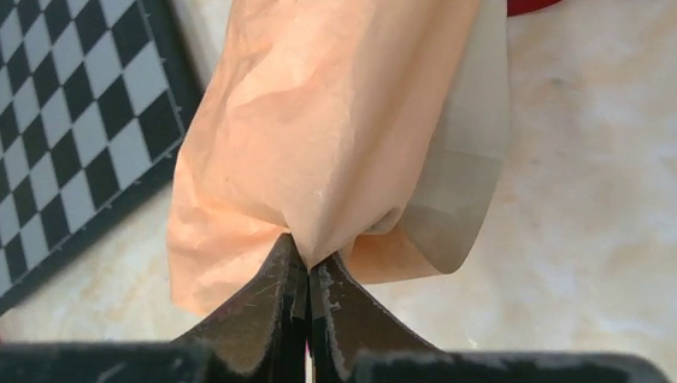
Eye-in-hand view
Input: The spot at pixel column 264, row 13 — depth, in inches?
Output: Roughly 5.6 inches.
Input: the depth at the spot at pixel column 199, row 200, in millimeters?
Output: Roughly 160 millimeters.
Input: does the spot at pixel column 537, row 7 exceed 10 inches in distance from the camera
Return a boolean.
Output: False
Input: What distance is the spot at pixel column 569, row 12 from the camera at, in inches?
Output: Roughly 8.1 inches.
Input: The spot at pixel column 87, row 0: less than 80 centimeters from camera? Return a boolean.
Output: True
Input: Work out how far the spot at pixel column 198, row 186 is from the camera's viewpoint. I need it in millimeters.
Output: Roughly 160 millimeters.
